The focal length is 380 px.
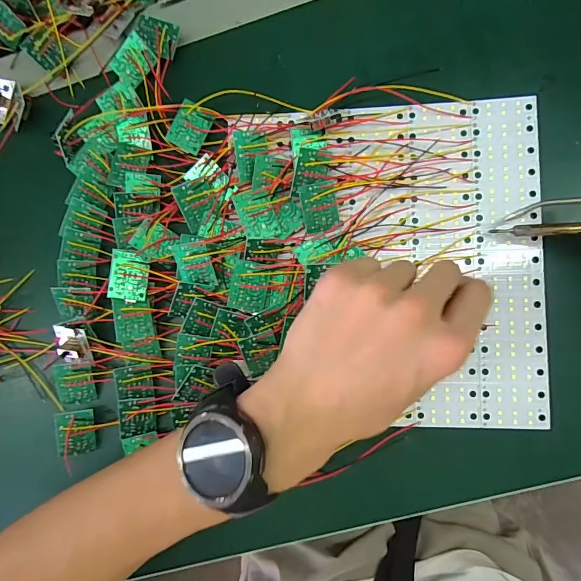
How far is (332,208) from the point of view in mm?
281

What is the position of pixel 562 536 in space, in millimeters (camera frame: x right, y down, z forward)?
(660, 595, 933)

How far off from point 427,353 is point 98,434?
26.3cm

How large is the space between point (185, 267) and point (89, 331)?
0.091 meters

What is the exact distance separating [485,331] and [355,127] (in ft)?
0.592

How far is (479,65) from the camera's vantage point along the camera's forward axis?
0.946ft

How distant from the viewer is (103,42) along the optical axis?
0.314 meters

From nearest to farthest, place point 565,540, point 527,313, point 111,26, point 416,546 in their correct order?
1. point 527,313
2. point 111,26
3. point 416,546
4. point 565,540

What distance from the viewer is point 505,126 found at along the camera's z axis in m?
0.282

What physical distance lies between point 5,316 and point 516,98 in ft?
1.419

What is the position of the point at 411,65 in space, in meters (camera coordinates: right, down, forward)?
(0.092, -0.171, 0.293)

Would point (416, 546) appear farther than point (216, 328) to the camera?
Yes

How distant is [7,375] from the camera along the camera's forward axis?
1.019ft

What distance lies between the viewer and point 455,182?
11.19 inches

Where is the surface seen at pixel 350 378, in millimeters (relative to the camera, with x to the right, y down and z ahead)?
(30, 43, 191)

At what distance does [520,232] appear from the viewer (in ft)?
0.855

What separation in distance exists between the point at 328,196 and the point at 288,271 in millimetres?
61

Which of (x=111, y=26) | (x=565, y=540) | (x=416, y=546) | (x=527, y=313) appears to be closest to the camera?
(x=527, y=313)

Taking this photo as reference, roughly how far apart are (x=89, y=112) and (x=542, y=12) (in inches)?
13.80

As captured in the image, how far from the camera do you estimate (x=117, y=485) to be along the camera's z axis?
0.220 m

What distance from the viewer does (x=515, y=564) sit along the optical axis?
42.9 cm

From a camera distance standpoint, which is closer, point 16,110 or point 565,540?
point 16,110
